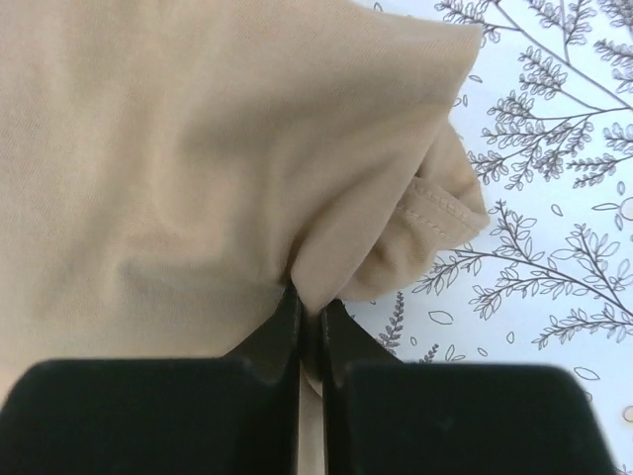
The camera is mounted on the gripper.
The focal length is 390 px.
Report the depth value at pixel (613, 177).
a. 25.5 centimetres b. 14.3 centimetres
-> b
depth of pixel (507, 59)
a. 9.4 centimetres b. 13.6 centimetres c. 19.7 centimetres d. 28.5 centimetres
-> b
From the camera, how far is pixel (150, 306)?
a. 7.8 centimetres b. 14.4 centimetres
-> b
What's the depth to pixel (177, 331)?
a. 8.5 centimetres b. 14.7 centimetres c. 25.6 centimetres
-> b
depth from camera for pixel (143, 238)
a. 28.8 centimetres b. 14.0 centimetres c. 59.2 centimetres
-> b
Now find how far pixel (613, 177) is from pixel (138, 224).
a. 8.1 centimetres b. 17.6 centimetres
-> b
